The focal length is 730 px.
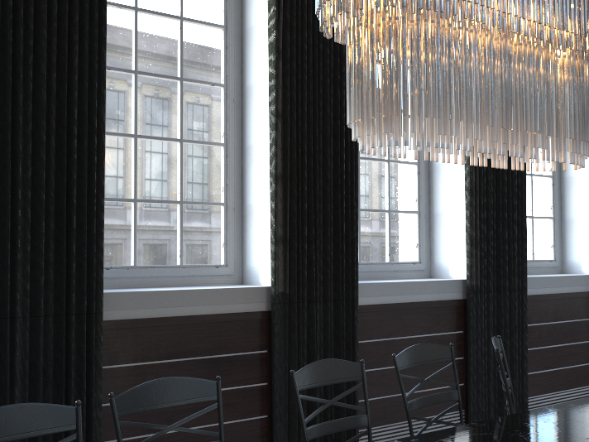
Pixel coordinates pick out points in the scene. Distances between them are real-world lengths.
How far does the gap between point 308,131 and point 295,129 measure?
0.34ft

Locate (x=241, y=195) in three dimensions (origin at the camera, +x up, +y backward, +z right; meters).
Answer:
(0.15, -4.33, -0.31)

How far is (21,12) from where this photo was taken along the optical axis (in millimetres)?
3240

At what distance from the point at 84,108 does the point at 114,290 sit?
0.93 metres

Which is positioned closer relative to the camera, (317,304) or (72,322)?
(72,322)

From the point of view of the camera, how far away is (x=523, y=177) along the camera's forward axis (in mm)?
5131

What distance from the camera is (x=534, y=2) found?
7.26 feet

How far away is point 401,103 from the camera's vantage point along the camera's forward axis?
2.36 m

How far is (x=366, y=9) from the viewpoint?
209 cm

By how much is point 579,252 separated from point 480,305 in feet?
5.05

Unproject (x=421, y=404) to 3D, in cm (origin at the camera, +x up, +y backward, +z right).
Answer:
(-85, -339, 59)

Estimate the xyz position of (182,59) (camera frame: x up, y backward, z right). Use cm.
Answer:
(90, -414, -62)

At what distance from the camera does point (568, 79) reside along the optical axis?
240cm

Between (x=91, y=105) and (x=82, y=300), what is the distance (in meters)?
0.89

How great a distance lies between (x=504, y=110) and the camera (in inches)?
86.4

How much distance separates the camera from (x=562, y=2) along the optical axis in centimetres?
230

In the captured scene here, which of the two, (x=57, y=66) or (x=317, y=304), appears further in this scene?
(x=317, y=304)

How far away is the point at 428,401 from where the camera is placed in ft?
11.2

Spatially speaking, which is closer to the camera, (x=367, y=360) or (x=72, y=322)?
(x=72, y=322)

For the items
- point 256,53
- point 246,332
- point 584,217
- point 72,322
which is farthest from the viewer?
point 584,217

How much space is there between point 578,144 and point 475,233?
2.45 meters

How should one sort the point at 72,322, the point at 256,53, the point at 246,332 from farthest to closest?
the point at 256,53 > the point at 246,332 > the point at 72,322

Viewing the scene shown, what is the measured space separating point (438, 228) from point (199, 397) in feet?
9.44
